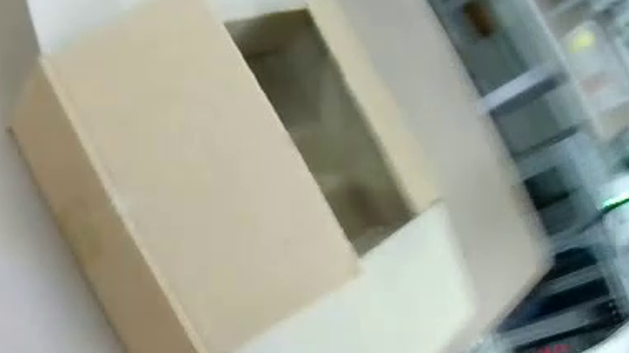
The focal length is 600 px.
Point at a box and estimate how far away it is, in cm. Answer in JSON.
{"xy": [218, 161], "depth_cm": 40.5}
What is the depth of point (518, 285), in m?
0.856
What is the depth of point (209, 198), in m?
0.403
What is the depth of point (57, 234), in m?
0.474
